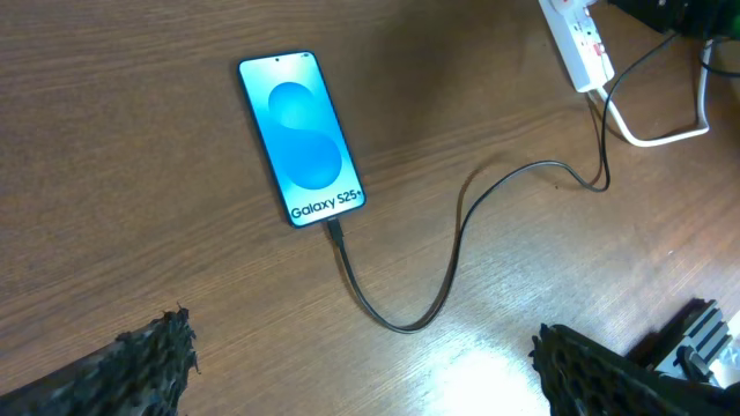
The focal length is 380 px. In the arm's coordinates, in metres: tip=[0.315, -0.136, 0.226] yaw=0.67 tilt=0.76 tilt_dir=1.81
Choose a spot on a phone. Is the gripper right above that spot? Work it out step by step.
Phone: pixel (315, 172)
Spot straight below the gripper: (263, 307)
Offset right in the picture ≈ 0.037 m
Offset up in the picture ≈ 0.120 m
Picture right, in the arm's axes = (cos(yaw), sin(yaw)) = (cos(0.67), sin(0.67)) = (0.784, 0.621)
Picture up, in the arm's axes = (-sin(yaw), cos(yaw)) = (-0.621, 0.784)
Move = offset right × picture right + offset up × picture up = 0.037 × (0.784, 0.621) + 0.120 × (-0.621, 0.784) = (-0.046, 0.117) m
New position = tip + move = (0.315, -0.136) + (-0.046, 0.117) = (0.269, -0.019) m
Distance to move = √((-0.046)² + 0.117²) = 0.126 m
Lined up (within 0.02 m)? 0.126 ≥ 0.02, so no
